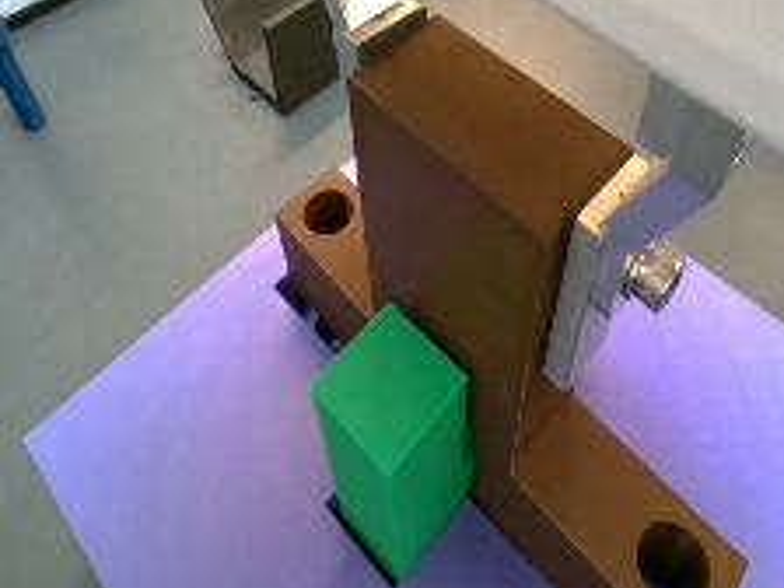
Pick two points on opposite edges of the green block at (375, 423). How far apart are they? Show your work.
Actual span ~ 5.8 cm
Opposite edges: (322, 370), (456, 503)
Apparent span = sqrt((456 - 322)**2 + (503 - 370)**2) = 189 px
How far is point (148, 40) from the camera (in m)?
0.424
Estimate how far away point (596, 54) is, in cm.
40.9
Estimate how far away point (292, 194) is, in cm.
34.1
